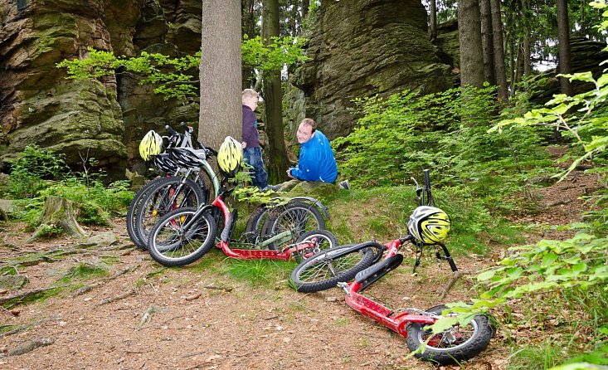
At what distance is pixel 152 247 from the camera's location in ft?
16.5

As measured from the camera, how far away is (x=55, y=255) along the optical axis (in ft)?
19.2

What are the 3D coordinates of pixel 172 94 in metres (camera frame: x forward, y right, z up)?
(10.63, -3.52, 2.42)

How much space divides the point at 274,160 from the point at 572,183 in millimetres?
7637

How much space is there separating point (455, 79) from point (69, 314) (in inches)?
659

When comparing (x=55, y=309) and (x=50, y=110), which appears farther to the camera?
(x=50, y=110)

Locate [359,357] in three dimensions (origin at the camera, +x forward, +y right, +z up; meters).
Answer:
(3.17, 0.44, -1.38)

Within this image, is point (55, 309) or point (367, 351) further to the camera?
point (55, 309)

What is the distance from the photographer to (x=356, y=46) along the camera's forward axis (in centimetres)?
1758

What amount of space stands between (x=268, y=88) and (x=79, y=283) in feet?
27.0

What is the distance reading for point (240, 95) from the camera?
6.25 metres

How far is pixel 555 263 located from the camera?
193cm

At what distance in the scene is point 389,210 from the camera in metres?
6.38

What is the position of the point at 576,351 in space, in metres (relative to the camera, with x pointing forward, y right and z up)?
(2.62, 1.80, -1.10)

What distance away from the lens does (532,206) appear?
7285mm

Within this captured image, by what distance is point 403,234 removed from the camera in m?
6.05

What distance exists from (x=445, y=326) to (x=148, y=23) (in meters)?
20.7

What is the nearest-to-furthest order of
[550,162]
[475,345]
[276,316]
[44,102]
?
[475,345]
[276,316]
[550,162]
[44,102]

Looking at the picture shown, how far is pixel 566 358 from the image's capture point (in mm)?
2541

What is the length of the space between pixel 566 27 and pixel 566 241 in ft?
54.9

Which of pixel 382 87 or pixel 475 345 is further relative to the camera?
pixel 382 87

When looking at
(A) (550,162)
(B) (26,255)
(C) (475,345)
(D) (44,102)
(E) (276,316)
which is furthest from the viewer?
(D) (44,102)

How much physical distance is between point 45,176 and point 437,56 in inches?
620
